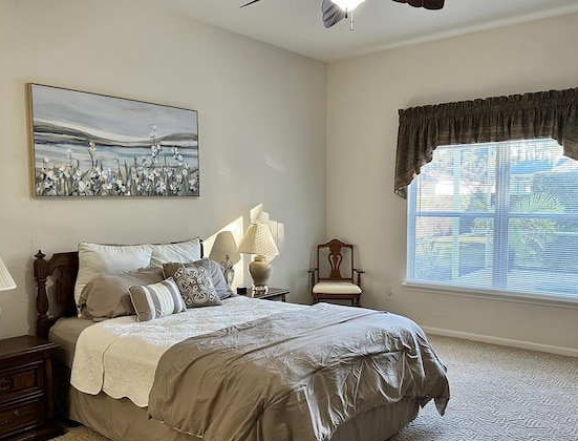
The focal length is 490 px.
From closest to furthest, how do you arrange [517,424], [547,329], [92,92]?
1. [517,424]
2. [92,92]
3. [547,329]

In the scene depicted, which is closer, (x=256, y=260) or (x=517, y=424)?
(x=517, y=424)

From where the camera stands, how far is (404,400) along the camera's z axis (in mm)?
2923

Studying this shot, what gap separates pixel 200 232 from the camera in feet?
14.5

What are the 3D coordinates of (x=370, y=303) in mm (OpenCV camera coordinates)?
(920, 934, 5497)

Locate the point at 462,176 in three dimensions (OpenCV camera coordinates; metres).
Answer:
(1.73, -0.44, 4.84)

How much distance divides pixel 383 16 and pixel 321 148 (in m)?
1.87

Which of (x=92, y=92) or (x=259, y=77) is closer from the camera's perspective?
(x=92, y=92)

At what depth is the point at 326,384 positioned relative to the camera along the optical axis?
7.62 ft

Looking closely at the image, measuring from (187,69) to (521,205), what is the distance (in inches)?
129

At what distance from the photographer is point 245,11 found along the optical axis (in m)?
4.05

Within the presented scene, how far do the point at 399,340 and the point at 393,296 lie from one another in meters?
2.56

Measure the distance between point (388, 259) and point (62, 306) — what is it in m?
3.27

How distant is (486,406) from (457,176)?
7.64 ft

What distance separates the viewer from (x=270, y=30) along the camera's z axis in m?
4.57

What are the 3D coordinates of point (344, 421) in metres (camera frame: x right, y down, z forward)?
(0.26, 0.94, 2.33)

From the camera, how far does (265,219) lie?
16.5ft

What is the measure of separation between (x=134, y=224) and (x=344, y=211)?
2.57m

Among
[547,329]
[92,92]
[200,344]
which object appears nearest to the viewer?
[200,344]

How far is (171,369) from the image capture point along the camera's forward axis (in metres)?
2.46

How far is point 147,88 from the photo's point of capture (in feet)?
13.0

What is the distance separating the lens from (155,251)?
3.78 metres

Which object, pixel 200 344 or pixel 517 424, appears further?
pixel 517 424
